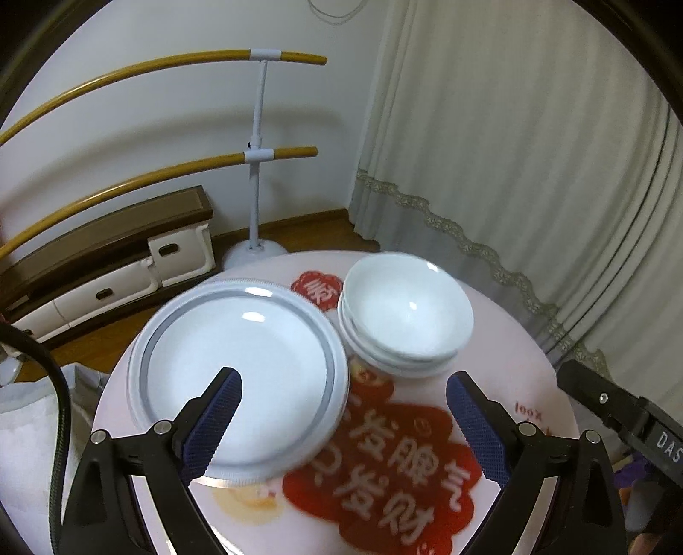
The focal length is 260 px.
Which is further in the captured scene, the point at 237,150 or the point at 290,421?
the point at 237,150

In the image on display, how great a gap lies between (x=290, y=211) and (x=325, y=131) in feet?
1.879

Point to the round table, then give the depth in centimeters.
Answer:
(504, 342), 33.7 centimeters

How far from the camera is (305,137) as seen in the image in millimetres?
1305

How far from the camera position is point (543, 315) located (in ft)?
2.798

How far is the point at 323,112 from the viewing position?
48.52 inches

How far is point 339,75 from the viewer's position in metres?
1.089

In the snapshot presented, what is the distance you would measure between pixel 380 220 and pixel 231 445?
4.855ft

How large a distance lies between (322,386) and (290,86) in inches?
56.66

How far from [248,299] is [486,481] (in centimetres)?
33.8

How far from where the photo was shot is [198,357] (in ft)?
0.773

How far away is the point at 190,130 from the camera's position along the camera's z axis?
0.899 meters

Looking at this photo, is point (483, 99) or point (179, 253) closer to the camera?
point (483, 99)

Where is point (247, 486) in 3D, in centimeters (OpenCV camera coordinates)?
(-8.4, 16.3, 17.6)

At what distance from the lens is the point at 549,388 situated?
0.938 ft

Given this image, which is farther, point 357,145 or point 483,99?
point 357,145

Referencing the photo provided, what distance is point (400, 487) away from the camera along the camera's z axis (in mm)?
195

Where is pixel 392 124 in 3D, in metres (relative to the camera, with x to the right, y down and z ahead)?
(0.246, -0.876, 1.115)
